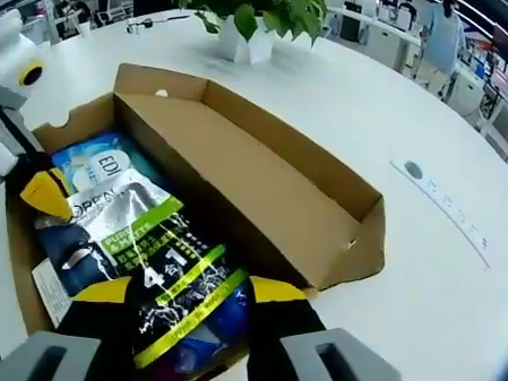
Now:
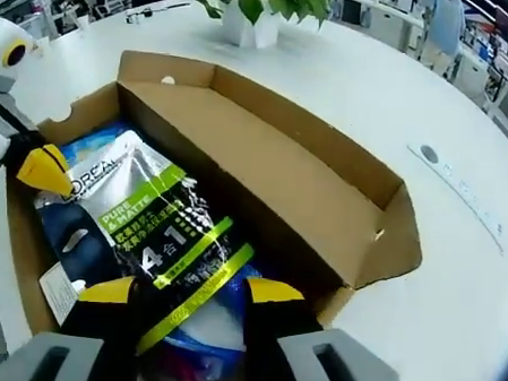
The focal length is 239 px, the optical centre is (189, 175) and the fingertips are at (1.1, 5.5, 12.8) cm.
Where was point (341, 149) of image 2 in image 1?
[322, 164]
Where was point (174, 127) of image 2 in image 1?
[164, 139]
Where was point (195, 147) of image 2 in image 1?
[181, 159]
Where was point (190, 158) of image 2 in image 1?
[176, 169]
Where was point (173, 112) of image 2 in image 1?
[164, 125]
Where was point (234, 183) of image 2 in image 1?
[214, 192]
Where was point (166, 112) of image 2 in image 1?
[158, 125]
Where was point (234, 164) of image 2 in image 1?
[216, 174]
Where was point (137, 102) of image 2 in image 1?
[131, 113]
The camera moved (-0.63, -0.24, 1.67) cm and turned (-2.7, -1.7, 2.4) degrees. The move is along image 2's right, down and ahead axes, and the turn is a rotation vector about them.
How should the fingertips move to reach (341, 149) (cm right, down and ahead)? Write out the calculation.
Same point in image 1: (322, 164)
Lens distortion: too large to triangulate
Estimated depth ≈ 21.2 cm
Right of the camera ≈ 15.8 cm
Down from the camera ≈ -2.7 cm
From the fingertips = (right, down, depth) − fingertips = (15.8, -2.7, 21.2) − (1.1, 5.5, 12.8) = (14.7, -8.2, 8.4) cm
Between the fingers? no
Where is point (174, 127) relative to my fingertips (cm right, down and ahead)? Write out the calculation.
Same point in image 1: (164, 139)
Lens distortion: small
Corrected for the turn = (164, 139) rotated by (2.7, 1.7, -2.4) degrees = (169, 128)
Shift in x = 169 − 174 = -5 px, too small to triangulate
Estimated depth ≈ 18.3 cm
Right of the camera = (x − centre x) × depth ÷ focal length = (174 − 189) × 18.3 ÷ 239 = -1.1 cm
Down from the camera = (y − centre y) × depth ÷ focal length = (127 − 175) × 18.3 ÷ 239 = -3.7 cm
From the fingertips = (right, down, depth) − fingertips = (-1.1, -3.7, 18.3) − (1.1, 5.5, 12.8) = (-2.2, -9.2, 5.5) cm
Between the fingers? no
